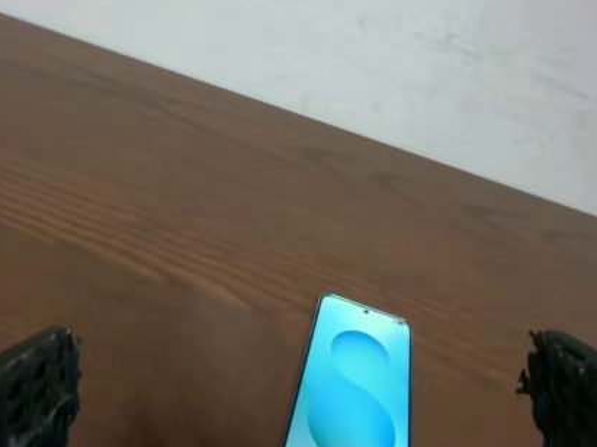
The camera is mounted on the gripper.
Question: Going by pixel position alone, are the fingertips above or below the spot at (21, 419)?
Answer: above

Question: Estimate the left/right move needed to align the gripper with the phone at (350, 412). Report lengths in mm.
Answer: right by 29 mm

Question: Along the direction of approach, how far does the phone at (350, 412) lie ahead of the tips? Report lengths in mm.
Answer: 115 mm

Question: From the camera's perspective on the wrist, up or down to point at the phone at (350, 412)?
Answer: down

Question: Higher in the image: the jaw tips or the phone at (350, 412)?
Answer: the jaw tips

